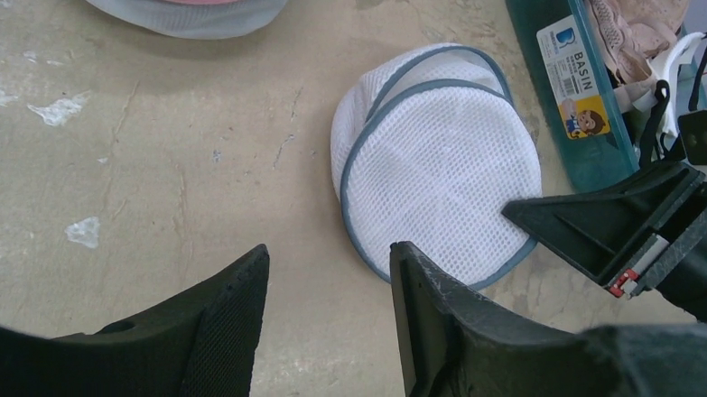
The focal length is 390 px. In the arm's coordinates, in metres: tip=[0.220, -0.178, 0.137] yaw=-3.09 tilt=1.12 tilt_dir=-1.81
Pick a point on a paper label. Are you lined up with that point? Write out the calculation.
Paper label: pixel (559, 38)
Where the gripper would land, going straight down: (245, 256)
Gap right in the picture ≈ 0.294 m
Gap up in the picture ≈ 0.224 m
Picture right, in the arm's axes = (cos(yaw), sin(yaw)) = (cos(-3.09), sin(-3.09)) = (-0.999, -0.052)
Picture up, in the arm's axes = (-sin(yaw), cos(yaw)) = (0.052, -0.999)
Move = gap right · picture right + gap up · picture up = 0.294 · (-0.999, -0.052) + 0.224 · (0.052, -0.999) = (-0.282, -0.239) m
Goal = tip + move = (0.220, -0.178) + (-0.282, -0.239) = (-0.062, -0.417) m
Length of the move = √((-0.282)² + (-0.239)²) = 0.370 m
Lined up (within 0.02 m)? 0.370 ≥ 0.02, so no
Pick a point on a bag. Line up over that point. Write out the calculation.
Bag: pixel (436, 160)
Where the gripper would land, going straight down: (245, 256)
Gap right in the picture ≈ 0.119 m
Gap up in the picture ≈ 0.069 m
Picture right, in the arm's axes = (cos(yaw), sin(yaw)) = (cos(-3.09), sin(-3.09)) = (-0.999, -0.052)
Picture up, in the arm's axes = (-sin(yaw), cos(yaw)) = (0.052, -0.999)
Move = gap right · picture right + gap up · picture up = 0.119 · (-0.999, -0.052) + 0.069 · (0.052, -0.999) = (-0.115, -0.075) m
Goal = tip + move = (0.220, -0.178) + (-0.115, -0.075) = (0.105, -0.253) m
Length of the move = √((-0.115)² + (-0.075)²) = 0.137 m
Lined up before moving (within 0.02 m)? 0.137 ≥ 0.02, so no
